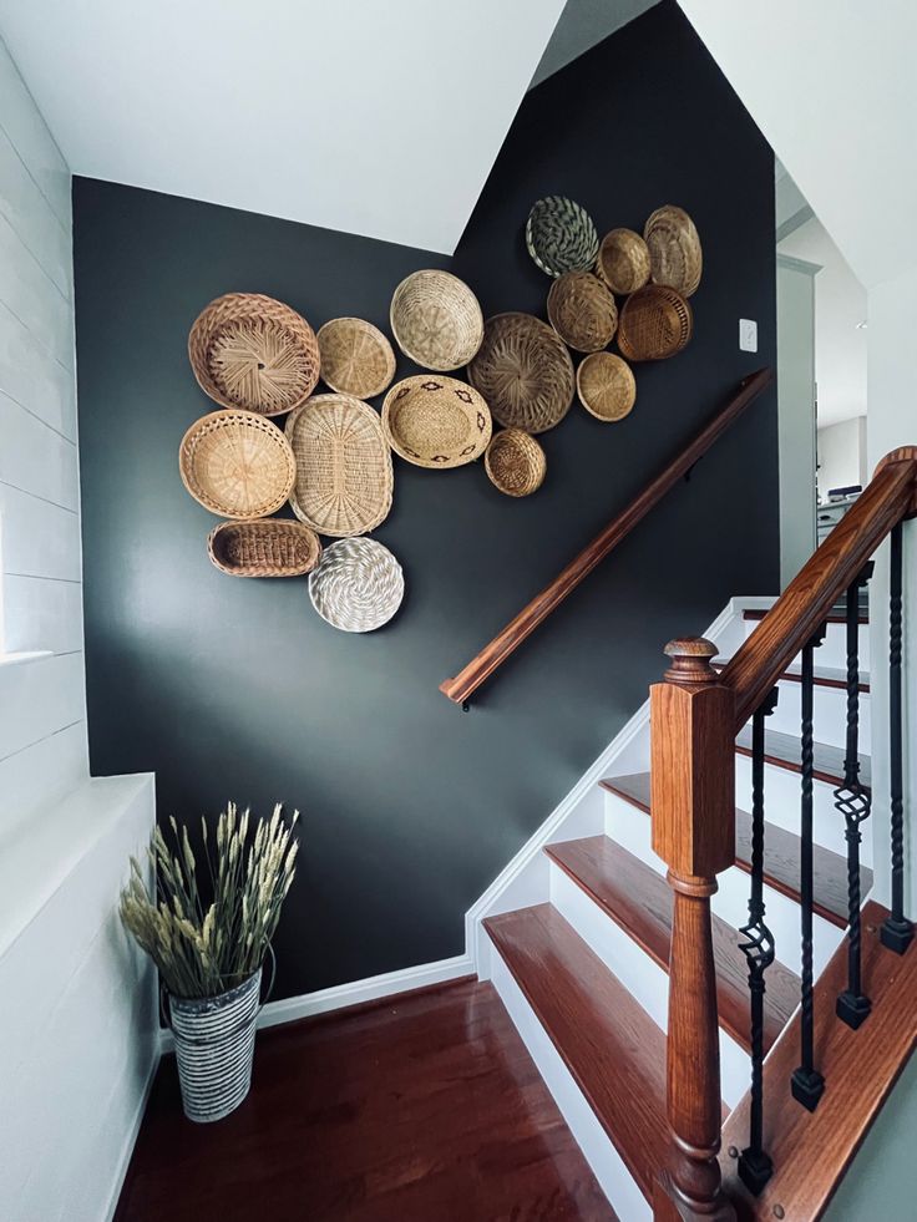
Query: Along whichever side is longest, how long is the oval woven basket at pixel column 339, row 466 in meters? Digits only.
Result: 0.40
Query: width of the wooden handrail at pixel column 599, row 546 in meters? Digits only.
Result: 0.06
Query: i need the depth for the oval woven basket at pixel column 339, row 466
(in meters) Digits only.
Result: 1.72
